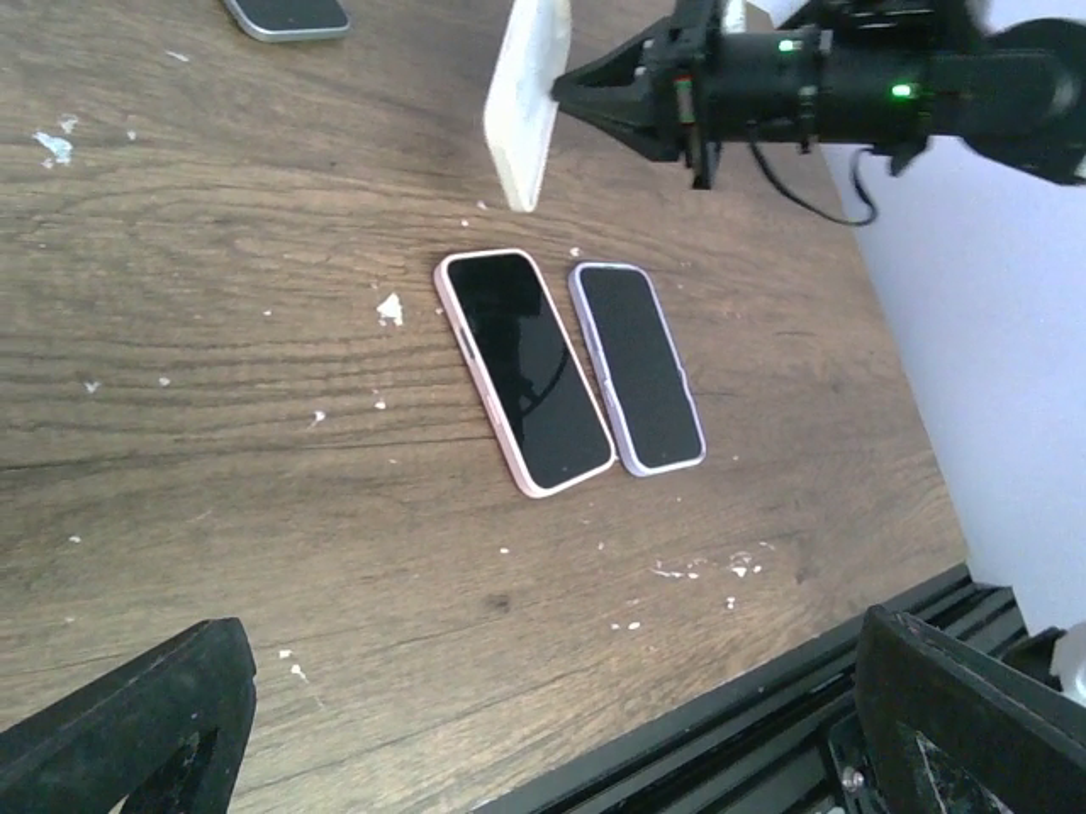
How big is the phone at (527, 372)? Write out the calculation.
True size ≈ 15.0 cm
Edge pixels: (477, 253), (573, 483)
Apparent size = sqrt((573 - 477)^2 + (483 - 253)^2) = 249 px
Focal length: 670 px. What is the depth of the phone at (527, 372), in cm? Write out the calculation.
Depth = focal length * true size / apparent size = 670 * 15.0 / 249 = 40.4 cm
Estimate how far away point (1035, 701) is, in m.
0.065
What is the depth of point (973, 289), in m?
0.731
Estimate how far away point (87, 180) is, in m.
0.295
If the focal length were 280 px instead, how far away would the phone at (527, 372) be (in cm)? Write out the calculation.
Depth = focal length * true size / apparent size = 280 * 15.0 / 249 = 16.9 cm
